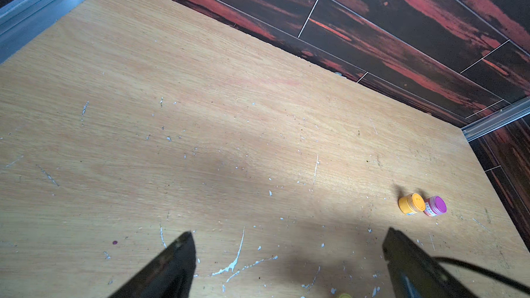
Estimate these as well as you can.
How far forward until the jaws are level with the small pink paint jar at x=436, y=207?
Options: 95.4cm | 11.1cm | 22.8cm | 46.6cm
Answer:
22.8cm
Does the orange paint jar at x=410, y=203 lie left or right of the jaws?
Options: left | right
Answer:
right
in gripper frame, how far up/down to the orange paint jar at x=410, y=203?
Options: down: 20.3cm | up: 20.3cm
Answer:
down: 20.3cm
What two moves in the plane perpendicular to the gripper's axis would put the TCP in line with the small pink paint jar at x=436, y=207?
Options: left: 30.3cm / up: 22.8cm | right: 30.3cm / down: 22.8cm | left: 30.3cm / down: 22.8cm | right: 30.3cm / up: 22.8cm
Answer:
right: 30.3cm / down: 22.8cm
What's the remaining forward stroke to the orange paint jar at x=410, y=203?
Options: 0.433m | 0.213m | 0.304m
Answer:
0.213m
